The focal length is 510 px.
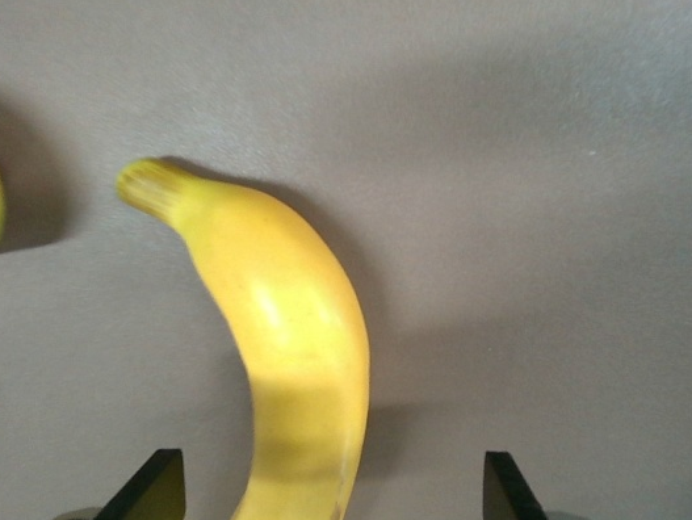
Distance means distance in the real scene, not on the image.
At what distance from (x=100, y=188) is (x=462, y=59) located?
0.13 meters

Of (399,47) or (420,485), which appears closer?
(399,47)

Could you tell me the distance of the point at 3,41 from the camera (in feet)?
0.55

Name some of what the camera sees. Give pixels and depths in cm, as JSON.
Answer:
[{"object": "banana", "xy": [286, 374], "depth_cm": 14.7}]

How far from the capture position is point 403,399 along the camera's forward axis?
18.4cm

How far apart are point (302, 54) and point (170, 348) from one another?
0.369 feet

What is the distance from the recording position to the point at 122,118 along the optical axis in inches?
6.70

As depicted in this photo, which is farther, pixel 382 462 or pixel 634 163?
pixel 382 462

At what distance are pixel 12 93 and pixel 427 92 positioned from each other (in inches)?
5.27

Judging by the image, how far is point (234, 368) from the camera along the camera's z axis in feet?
0.62

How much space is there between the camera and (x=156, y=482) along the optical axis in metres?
0.13

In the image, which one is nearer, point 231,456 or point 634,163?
point 634,163

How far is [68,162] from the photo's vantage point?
175 millimetres

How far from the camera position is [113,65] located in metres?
0.17

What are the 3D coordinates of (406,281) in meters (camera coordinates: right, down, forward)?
(0.021, 0.008, 0.174)

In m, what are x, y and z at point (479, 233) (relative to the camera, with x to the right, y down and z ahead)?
(0.044, -0.009, 0.167)

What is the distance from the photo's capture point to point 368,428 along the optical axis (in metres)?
0.19

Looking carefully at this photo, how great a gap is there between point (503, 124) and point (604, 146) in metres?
0.03
